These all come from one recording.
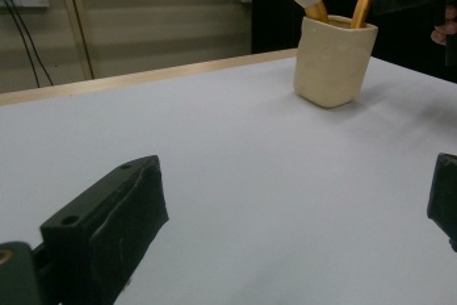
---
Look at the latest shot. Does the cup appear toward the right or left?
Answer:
right
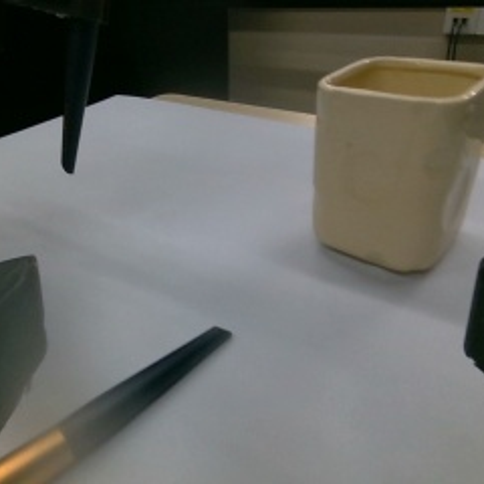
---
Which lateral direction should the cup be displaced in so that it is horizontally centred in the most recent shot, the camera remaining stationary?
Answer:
left
